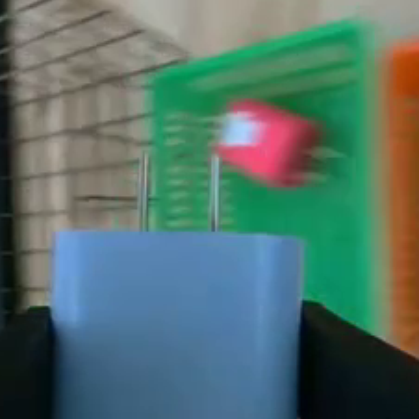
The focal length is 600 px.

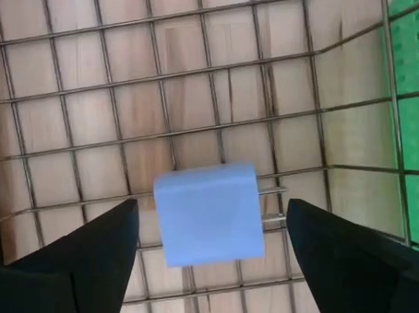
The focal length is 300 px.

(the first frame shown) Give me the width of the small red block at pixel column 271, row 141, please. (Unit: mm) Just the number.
44
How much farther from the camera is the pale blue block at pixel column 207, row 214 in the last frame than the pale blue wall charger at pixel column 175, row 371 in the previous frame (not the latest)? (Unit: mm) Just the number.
33
